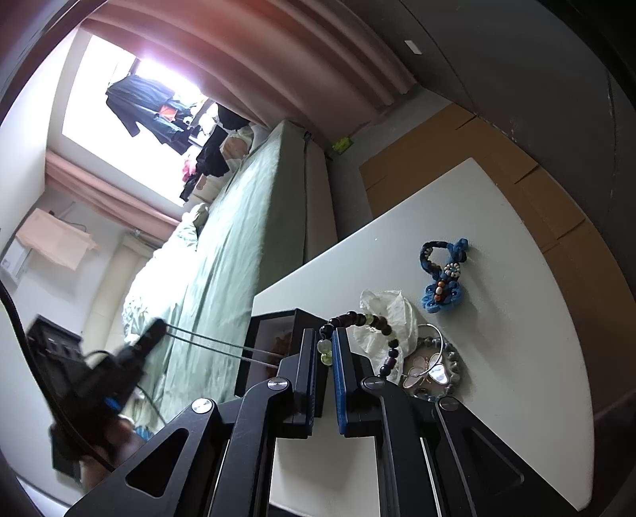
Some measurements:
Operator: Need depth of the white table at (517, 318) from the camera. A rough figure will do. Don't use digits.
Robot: Fourteen centimetres.
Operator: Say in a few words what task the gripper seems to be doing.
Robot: Picking up a beaded bracelet
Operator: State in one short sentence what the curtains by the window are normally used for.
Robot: They are used to block light and give privacy.
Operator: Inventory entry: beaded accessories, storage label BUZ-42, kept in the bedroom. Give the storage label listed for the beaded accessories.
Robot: BUZ-42
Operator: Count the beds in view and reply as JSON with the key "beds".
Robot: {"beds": 1}
